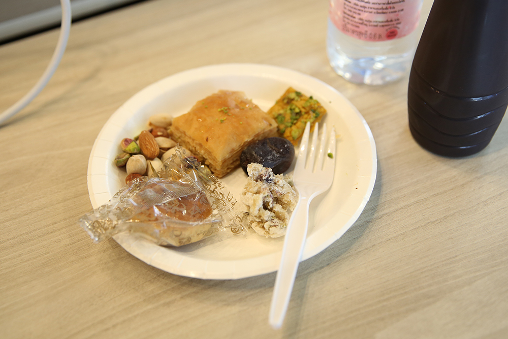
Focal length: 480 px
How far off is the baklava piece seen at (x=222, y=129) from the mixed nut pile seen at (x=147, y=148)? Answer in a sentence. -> As the crow flies, the mixed nut pile seen at (x=147, y=148) to the baklava piece seen at (x=222, y=129) is 5.3 centimetres.
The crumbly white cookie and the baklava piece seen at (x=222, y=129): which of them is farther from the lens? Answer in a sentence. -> Between the crumbly white cookie and the baklava piece seen at (x=222, y=129), the more distant from the lens is the baklava piece.
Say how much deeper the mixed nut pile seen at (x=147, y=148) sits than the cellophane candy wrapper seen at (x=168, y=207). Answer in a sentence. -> The camera's distance to the mixed nut pile seen at (x=147, y=148) is greater than its distance to the cellophane candy wrapper seen at (x=168, y=207) by 5.5 centimetres.
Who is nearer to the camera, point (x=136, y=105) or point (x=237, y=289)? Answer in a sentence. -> Point (x=136, y=105) and point (x=237, y=289) differ in depth, and the closer of them is point (x=237, y=289).
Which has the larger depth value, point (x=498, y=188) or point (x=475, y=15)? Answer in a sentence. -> Of point (x=498, y=188) and point (x=475, y=15), the one farther from the camera is point (x=498, y=188).
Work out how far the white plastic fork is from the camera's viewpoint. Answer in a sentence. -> The white plastic fork has a depth from the camera of 26.7 centimetres.
